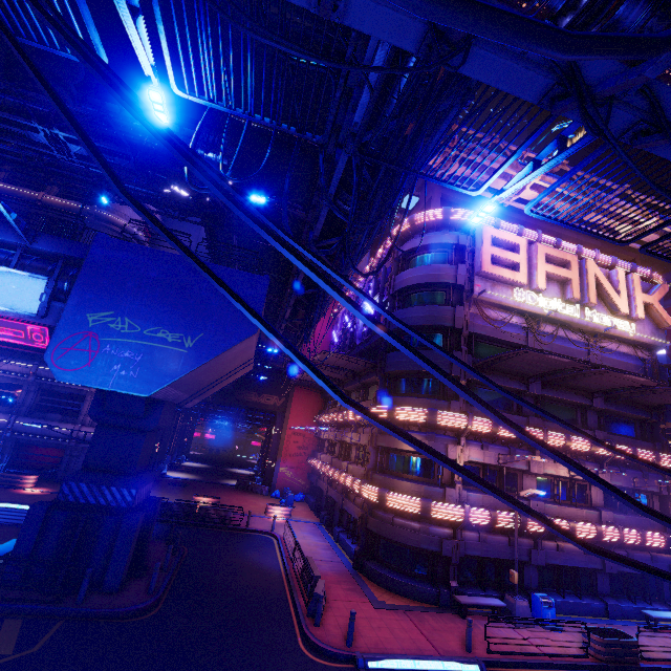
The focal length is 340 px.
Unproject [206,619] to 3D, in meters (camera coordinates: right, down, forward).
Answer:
(-4.87, 10.67, 12.62)

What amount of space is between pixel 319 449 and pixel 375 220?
3439cm

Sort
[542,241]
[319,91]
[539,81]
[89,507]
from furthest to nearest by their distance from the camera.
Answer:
1. [542,241]
2. [89,507]
3. [319,91]
4. [539,81]

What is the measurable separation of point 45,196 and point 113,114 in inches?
780

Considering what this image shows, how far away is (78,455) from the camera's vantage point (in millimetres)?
29016

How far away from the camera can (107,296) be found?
13.5 meters

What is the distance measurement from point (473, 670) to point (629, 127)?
16780mm

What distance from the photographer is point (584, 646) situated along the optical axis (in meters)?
14.5

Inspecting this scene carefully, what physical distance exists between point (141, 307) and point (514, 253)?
21.3 m

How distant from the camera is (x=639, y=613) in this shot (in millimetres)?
19125

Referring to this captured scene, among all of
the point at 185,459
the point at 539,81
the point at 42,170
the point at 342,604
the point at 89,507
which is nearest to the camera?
the point at 539,81

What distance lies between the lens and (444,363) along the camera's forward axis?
20234mm

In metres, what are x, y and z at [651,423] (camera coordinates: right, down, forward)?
(21.96, 6.08, 23.31)

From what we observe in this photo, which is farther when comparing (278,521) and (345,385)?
(345,385)

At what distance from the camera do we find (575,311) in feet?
73.2

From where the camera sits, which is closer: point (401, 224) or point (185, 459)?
point (401, 224)

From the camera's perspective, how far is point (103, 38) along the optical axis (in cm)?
5956

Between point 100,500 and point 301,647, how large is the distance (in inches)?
389

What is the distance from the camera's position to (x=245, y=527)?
950 inches

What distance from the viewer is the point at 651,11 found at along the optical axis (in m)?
3.22

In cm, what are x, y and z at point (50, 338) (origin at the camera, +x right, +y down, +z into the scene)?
(-1072, 10, 1263)

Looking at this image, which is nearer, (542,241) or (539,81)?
(539,81)

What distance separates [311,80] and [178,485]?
36.6 metres
